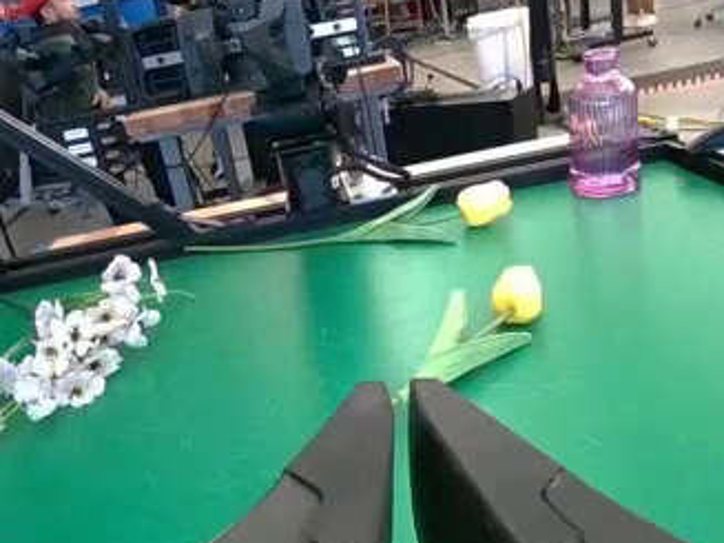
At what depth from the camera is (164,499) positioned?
361 millimetres

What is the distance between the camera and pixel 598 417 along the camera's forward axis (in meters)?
0.374

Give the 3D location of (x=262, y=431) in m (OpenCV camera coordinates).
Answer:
(-0.058, 0.092, 0.406)

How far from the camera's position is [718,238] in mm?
559

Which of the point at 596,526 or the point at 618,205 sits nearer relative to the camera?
the point at 596,526

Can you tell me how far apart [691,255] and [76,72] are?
6.735ft

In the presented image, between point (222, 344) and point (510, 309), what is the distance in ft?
0.680

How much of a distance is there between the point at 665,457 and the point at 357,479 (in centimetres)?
30.8

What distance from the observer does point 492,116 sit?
2.949 meters

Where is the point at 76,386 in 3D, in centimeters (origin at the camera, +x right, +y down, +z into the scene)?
(-19.9, 8.0, 48.2)

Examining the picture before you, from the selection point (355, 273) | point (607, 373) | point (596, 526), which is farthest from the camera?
point (355, 273)

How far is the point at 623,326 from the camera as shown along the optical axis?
45.5 cm

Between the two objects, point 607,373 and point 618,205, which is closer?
point 607,373

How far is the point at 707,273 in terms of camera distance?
0.506 metres

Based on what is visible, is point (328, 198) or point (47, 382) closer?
point (47, 382)

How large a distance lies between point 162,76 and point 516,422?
16.52 inches

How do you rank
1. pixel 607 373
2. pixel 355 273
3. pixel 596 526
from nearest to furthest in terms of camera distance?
1. pixel 596 526
2. pixel 607 373
3. pixel 355 273

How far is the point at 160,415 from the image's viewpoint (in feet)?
1.441

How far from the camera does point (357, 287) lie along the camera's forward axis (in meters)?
0.583

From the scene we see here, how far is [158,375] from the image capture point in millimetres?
489

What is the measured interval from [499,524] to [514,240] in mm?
571

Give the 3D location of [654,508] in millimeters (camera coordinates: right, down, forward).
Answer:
(124, 101, 310)
